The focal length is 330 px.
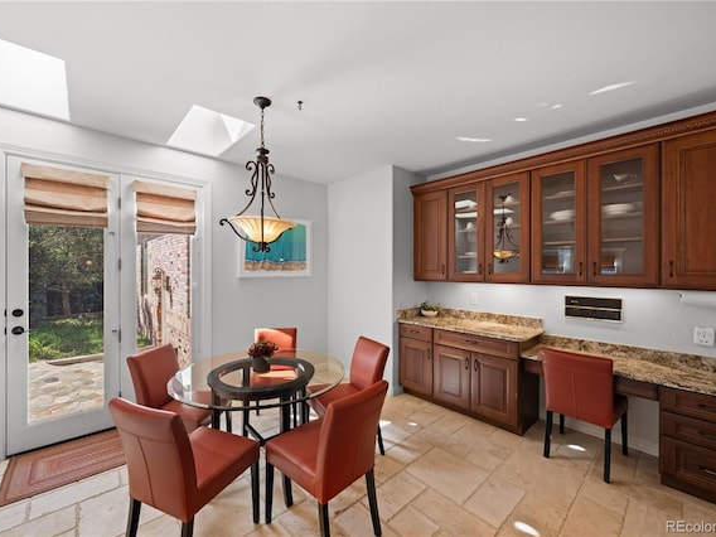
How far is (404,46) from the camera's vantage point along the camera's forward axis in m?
1.79

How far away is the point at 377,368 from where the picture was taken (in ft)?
8.33

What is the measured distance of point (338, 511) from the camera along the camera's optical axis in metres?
2.00

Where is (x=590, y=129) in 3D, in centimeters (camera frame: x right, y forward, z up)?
(198, 290, 120)

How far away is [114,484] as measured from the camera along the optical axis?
2162 mm

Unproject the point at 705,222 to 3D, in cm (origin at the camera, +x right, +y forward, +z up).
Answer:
(232, 230, 31)

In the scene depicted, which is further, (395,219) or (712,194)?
(395,219)

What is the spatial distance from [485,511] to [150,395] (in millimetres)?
2353

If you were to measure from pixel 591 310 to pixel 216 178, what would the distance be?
3933 millimetres

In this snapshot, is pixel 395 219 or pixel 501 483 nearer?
pixel 501 483

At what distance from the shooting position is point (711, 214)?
2.28 m

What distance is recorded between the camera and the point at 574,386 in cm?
252

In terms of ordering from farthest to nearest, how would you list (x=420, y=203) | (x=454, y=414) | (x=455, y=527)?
(x=420, y=203) → (x=454, y=414) → (x=455, y=527)

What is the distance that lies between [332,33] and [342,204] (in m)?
2.78

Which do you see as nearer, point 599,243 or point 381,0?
point 381,0

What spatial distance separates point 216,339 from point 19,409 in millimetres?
1559

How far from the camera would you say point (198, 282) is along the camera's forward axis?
3.39m

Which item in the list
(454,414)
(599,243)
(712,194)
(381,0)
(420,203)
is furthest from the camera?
(420,203)

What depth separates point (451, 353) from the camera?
3.39 metres

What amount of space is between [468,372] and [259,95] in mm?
3026

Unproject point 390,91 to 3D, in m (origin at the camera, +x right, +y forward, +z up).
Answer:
(0.21, 2.24, 1.20)

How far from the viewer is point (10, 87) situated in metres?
2.25

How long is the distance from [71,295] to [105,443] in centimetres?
128
